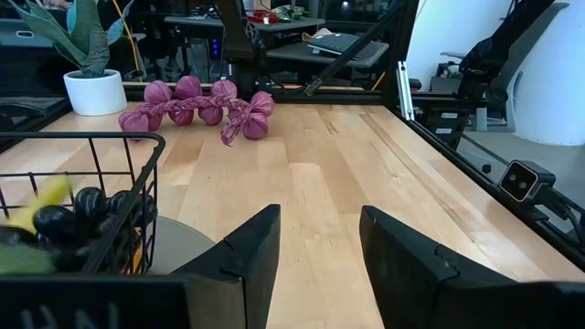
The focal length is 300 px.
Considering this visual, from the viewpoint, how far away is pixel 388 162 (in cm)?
53.4

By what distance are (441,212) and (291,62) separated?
87.7cm

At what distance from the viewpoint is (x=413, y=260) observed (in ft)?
0.218

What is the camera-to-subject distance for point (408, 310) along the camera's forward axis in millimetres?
70

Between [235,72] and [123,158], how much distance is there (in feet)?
1.109

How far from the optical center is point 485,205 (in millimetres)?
428

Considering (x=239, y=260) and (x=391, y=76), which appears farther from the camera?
(x=391, y=76)

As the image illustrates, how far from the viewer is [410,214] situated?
395 millimetres

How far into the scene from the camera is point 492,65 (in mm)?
844

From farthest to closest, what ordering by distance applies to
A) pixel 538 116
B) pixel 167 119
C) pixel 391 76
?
1. pixel 538 116
2. pixel 391 76
3. pixel 167 119

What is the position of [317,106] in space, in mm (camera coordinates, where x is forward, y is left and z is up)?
(806, -61, 167)

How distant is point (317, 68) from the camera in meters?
1.093

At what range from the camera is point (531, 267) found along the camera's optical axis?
1.056 ft

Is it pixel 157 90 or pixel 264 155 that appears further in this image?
pixel 157 90

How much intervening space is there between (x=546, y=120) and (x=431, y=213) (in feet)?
12.883

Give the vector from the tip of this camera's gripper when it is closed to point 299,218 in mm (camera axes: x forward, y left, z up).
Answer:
(263, 5, -45)

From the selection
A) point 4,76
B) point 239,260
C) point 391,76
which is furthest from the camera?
point 4,76

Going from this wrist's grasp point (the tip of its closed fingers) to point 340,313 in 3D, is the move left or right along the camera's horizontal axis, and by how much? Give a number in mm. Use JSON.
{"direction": "right", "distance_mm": 30}

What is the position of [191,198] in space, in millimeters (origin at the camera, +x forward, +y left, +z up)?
(397, 140, -42)

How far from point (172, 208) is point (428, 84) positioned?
3771mm

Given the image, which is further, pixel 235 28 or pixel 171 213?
pixel 235 28

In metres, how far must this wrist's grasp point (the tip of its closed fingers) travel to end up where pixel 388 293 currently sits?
0.036

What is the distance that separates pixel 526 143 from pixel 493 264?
4.167m

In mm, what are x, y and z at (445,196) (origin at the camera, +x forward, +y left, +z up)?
(444, -227, -43)

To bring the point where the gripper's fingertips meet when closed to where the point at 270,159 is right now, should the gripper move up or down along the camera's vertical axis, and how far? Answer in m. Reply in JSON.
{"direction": "up", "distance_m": 0.033}

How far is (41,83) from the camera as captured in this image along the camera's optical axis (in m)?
2.551

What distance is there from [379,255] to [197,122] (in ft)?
2.054
